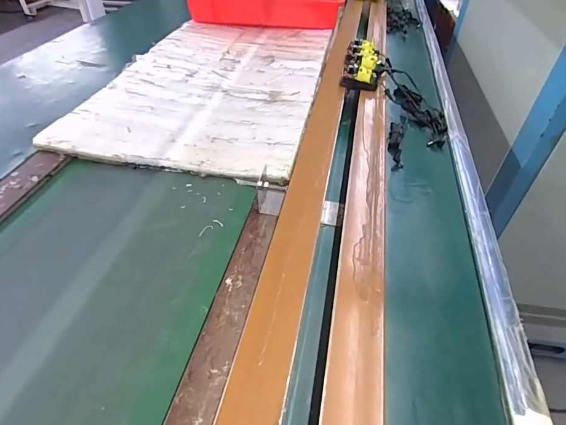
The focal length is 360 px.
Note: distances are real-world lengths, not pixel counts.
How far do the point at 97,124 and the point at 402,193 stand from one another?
1.707 feet

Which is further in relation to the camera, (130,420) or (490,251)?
(490,251)

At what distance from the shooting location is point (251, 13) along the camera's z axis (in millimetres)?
1048

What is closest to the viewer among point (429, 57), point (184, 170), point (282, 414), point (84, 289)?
point (282, 414)

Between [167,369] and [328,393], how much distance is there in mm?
160

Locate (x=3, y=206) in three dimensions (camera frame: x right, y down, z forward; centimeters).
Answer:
(-36.9, -0.9, 51.9)

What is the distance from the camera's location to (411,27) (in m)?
1.197

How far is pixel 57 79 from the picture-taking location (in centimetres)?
81.7

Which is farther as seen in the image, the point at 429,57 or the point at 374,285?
the point at 429,57

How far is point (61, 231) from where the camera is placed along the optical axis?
491 millimetres

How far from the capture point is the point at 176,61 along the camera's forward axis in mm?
844

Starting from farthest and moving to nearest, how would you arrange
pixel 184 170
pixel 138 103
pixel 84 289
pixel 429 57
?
pixel 429 57 → pixel 138 103 → pixel 184 170 → pixel 84 289

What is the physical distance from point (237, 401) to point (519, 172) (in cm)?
68.1

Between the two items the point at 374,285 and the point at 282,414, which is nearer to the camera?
the point at 282,414

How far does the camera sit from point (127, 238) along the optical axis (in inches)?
19.07

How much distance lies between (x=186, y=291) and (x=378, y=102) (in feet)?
1.566

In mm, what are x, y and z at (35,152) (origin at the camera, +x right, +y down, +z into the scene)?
(-385, -94, 607)

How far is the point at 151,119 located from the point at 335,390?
1.814 ft

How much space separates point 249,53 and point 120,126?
427mm

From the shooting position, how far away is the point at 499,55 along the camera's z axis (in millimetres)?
833

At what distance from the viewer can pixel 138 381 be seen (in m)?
0.349

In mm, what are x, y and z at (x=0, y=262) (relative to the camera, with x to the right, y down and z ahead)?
(-322, 58, 449)

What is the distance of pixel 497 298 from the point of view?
1.302ft
